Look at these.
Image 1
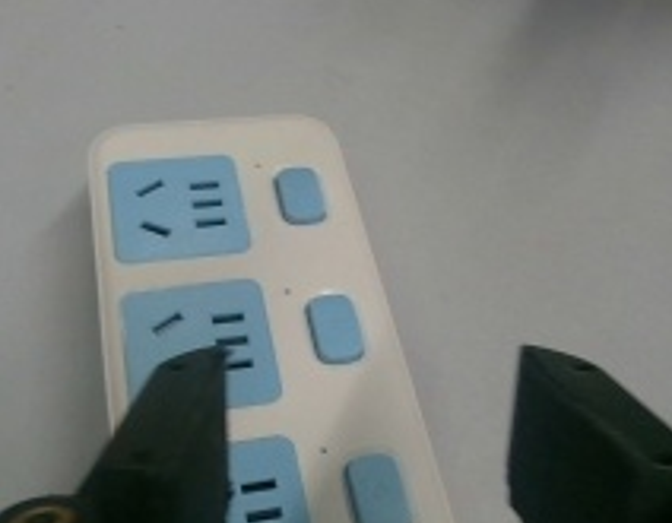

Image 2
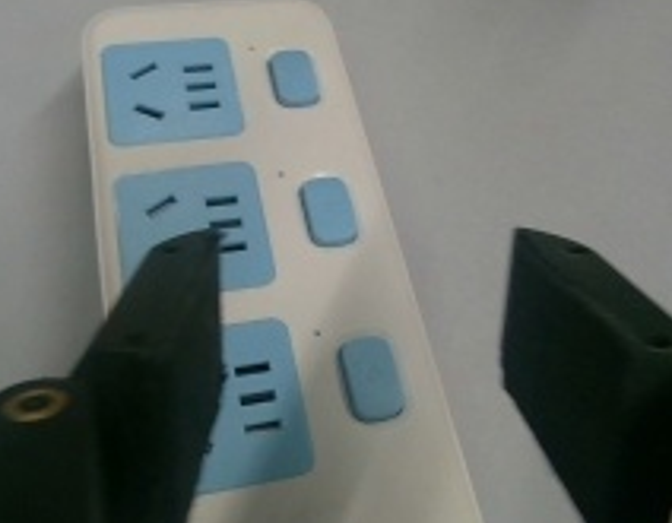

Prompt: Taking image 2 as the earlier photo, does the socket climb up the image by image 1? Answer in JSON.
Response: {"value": "no"}

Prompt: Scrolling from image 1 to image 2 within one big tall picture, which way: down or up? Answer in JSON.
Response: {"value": "down"}

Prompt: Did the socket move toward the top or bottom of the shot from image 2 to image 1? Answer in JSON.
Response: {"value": "bottom"}

